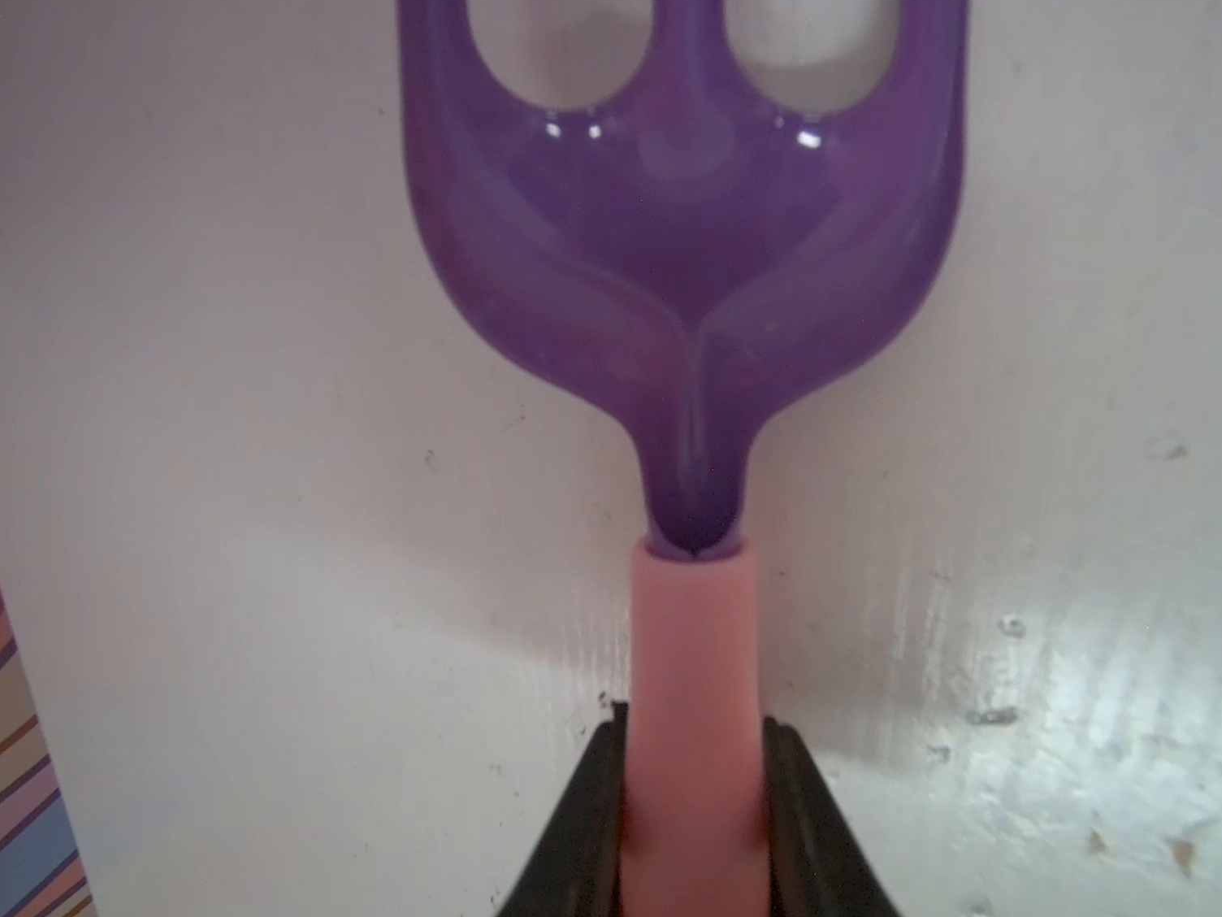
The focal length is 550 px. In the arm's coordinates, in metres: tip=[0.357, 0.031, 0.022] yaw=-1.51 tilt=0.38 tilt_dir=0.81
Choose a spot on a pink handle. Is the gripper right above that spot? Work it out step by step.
Pink handle: pixel (696, 827)
Where the gripper would land: (690, 756)
Error right in the picture ≈ 0.006 m
Error up in the picture ≈ 0.006 m (as if seen from straight overhead; perspective puts the point's pixel below the landing spot)
Picture right, in the arm's axes = (cos(yaw), sin(yaw)) = (cos(-1.51), sin(-1.51)) = (0.061, -0.998)
Picture up, in the arm's axes = (-sin(yaw), cos(yaw)) = (0.998, 0.061)
Move = error right × picture right + error up × picture up = 0.006 × (0.061, -0.998) + 0.006 × (0.998, 0.061) = (0.006, -0.006) m
New position = tip + move = (0.357, 0.031) + (0.006, -0.006) = (0.363, 0.025) m
Length of the move = √(0.006² + (-0.006)²) = 0.008 m
Lined up (within 0.02 m)? 0.008 < 0.02, so yes
